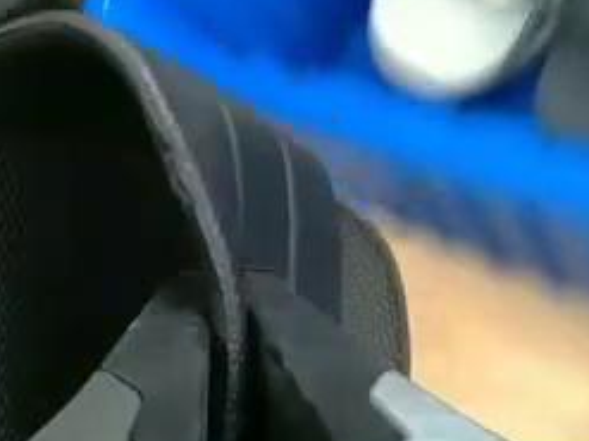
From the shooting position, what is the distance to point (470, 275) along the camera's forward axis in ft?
1.543

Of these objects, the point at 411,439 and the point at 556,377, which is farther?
the point at 556,377

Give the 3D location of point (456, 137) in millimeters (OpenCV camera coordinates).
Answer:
(54, -29, 279)

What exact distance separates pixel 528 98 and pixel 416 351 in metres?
0.159

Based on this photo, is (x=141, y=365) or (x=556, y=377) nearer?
(x=141, y=365)

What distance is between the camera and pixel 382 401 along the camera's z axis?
0.072 meters

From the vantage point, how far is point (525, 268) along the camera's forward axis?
450 mm

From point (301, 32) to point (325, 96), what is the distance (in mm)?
216

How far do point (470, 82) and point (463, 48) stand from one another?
1.9 centimetres

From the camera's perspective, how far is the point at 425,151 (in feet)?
0.924

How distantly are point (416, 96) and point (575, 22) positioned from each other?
117 mm

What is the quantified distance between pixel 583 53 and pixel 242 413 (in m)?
0.370

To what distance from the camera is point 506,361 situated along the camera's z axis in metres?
0.445

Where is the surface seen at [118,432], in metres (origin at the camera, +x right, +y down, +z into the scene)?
(-0.014, 0.017, 0.063)

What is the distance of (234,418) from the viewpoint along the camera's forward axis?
0.285ft

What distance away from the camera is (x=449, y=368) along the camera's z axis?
0.456 metres

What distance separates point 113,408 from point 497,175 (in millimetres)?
220

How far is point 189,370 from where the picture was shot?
0.075 meters

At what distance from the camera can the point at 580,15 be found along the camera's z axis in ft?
1.320

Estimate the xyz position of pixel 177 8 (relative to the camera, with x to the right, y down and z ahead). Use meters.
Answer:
(-0.065, -0.117, 0.419)
